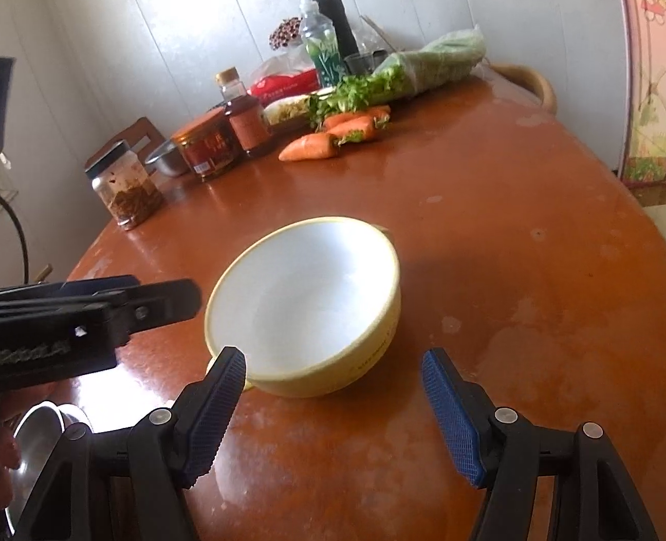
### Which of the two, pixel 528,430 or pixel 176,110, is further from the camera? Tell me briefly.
Probably pixel 176,110.

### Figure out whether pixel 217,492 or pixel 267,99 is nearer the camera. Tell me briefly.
pixel 217,492

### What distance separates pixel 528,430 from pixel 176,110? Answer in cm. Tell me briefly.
My estimate is 152.1 centimeters.

